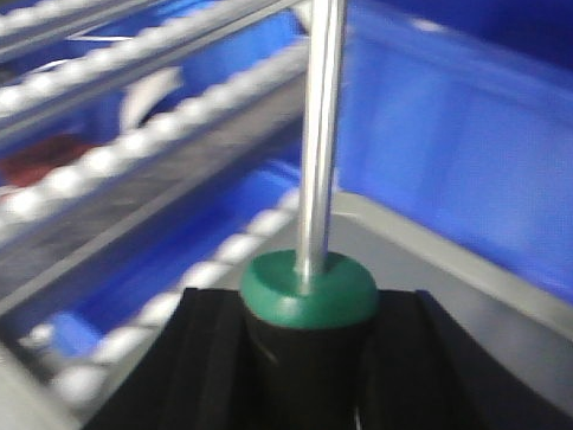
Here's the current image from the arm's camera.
Measured from the camera, point 53,37 is 71.9 centimeters away.
In this image, the depth of point 219,175 is roughly 50.1 centimeters.
In the real scene, point 53,104 and point 463,51 are separated by 44.8 centimeters, point to point.
Relative to the camera, point 463,51 sits at a depth of 31.8 centimeters.
The distance of point 174,37 from point 219,175 is about 29.3 centimeters.
The direct distance between point 559,193 and point 53,37 works out to 61.6 centimeters.
The distance between the lens and point 332,220 is 45.3 centimeters.
The distance from the camera to point 174,37 comes out to 71.3 centimeters.
